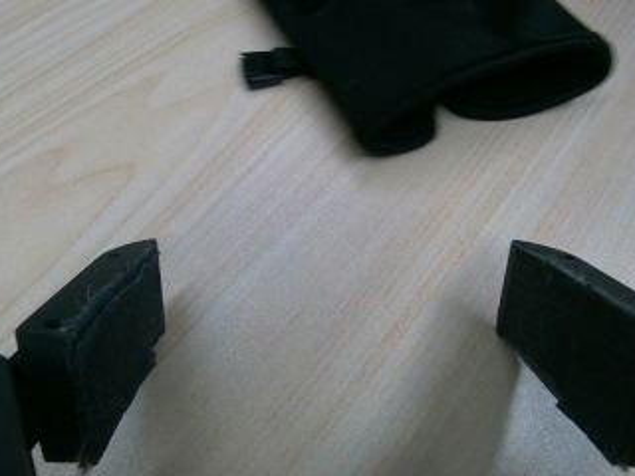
How far away from the viewer does the surface at 342,367 sit? Measure in cm. Return JSON.
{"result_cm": 10.1}

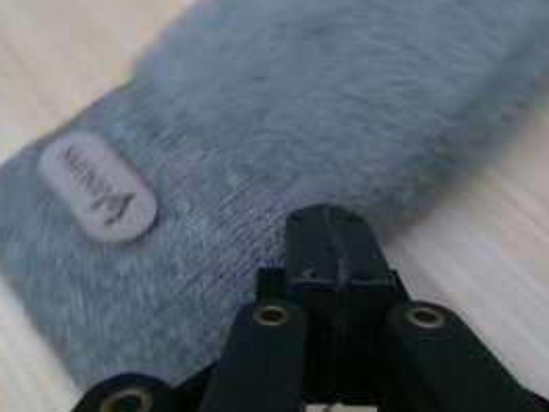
How far away from the viewer does the surface at 415,266 sit? Measure in cm. Return JSON.
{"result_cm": 13.3}

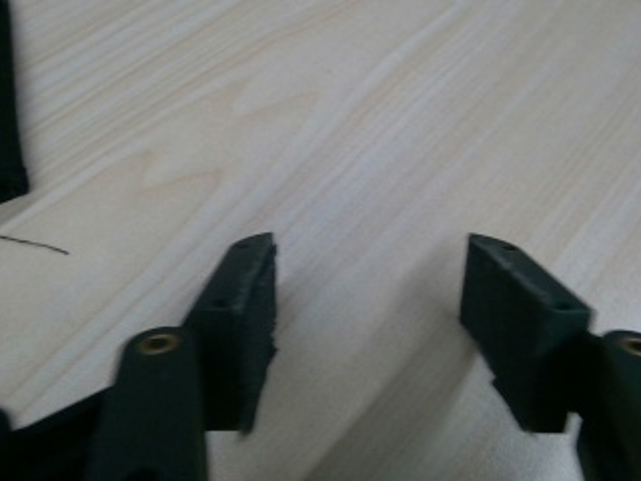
How far away from the viewer does the table near 429,121 sit? Measure in cm. Return JSON.
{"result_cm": 14.0}

